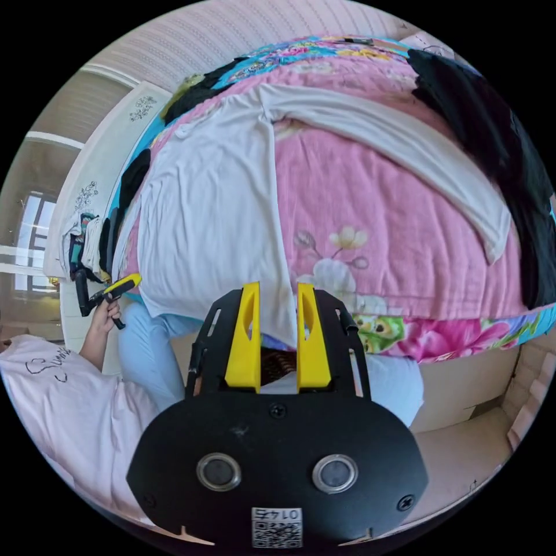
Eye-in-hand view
Tell me how far it is between the point at [265, 235] and the point at [241, 142]. [inches]
10.1 inches
So how far away from us is the point at [241, 142] in this picture? [inches]
10.8 inches
how far away is the point at [376, 313] from the point at [409, 202]
[inches]
5.9 inches
Depth reading at the point at [310, 225]? [inches]
8.0 inches
